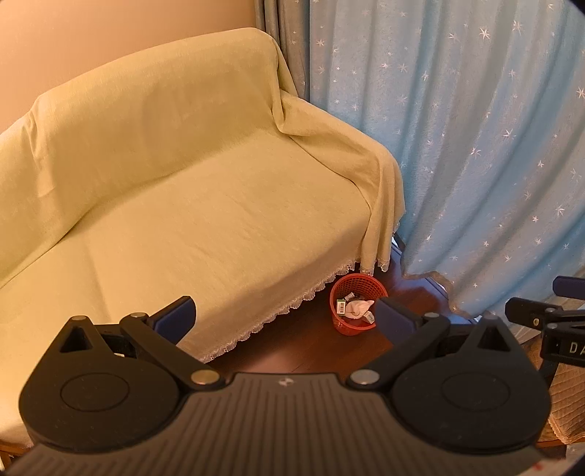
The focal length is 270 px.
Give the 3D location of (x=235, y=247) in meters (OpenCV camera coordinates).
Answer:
(-0.144, 0.022, 0.748)

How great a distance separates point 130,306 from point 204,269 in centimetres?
23.4

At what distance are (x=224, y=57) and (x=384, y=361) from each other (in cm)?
97.0

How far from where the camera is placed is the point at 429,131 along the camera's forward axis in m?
0.544

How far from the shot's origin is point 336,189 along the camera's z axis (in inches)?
34.28

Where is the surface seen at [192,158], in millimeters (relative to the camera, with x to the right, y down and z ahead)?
(-348, -295, 927)

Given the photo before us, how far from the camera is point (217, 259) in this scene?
726 mm

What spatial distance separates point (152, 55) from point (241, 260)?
2.288 feet

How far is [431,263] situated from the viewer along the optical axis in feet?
2.586

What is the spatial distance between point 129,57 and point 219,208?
0.581 m

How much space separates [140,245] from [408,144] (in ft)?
2.740

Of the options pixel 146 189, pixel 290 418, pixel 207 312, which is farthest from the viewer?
pixel 146 189

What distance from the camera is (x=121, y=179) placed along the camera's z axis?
0.785 meters

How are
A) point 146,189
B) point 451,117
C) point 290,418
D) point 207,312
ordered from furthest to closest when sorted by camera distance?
point 146,189 → point 207,312 → point 451,117 → point 290,418

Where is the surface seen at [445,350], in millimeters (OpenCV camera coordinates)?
(57, 40, 81)

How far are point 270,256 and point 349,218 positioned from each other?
0.872ft

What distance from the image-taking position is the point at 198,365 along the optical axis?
6.7 cm

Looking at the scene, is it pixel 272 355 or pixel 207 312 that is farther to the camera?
pixel 272 355

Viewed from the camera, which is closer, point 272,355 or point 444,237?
point 444,237

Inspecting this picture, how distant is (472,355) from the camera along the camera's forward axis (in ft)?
0.199

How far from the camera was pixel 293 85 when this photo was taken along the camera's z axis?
925 millimetres

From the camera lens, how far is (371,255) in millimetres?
875
